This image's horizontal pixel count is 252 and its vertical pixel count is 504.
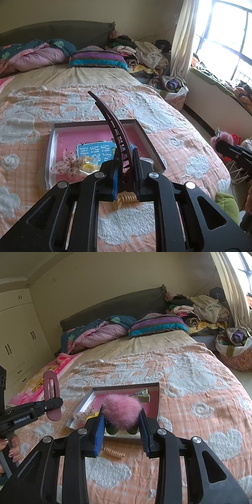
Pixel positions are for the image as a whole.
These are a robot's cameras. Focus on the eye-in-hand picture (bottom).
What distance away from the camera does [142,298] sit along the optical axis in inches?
65.69

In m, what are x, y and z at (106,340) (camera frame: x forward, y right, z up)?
(1.362, -0.228, 0.446)

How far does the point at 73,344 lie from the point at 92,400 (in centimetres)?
107.3

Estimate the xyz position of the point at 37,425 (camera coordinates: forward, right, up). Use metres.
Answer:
(0.434, -0.438, -0.237)

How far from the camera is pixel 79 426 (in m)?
0.386

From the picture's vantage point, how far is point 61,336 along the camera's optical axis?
1399 millimetres

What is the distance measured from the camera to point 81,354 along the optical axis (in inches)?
51.04

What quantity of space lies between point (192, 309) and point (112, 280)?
4.965ft

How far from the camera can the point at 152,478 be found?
19.2 centimetres

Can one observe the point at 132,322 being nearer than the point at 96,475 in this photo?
No

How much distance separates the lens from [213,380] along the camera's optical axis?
1.227 ft

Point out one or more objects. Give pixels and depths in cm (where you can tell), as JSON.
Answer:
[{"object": "pink fluffy pom-pom clip", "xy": [122, 413], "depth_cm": 10.5}, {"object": "tan spiral hair tie", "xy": [114, 452]}]

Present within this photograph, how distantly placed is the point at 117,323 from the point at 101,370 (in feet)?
2.738

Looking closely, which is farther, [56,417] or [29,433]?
[29,433]

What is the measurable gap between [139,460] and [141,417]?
0.721ft

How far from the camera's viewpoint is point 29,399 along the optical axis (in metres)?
0.684

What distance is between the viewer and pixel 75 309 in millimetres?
2020
